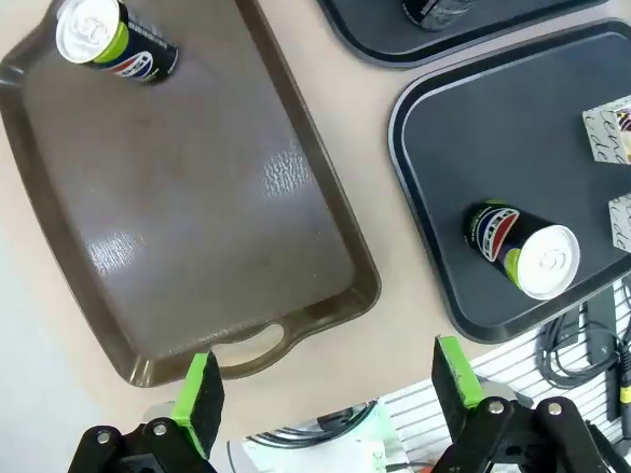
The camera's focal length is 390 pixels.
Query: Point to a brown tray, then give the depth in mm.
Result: <179, 199>, 341 mm
